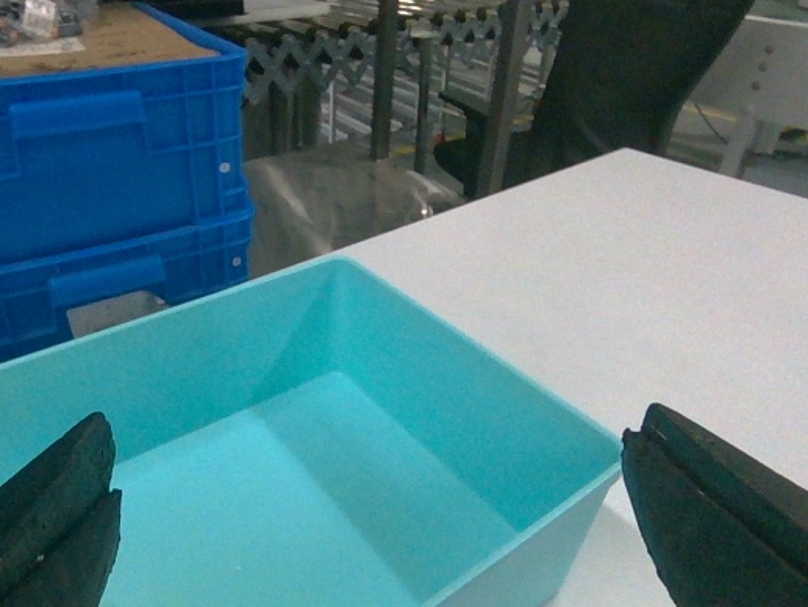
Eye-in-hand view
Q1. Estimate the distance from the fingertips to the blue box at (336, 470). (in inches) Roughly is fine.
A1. approx 13 inches

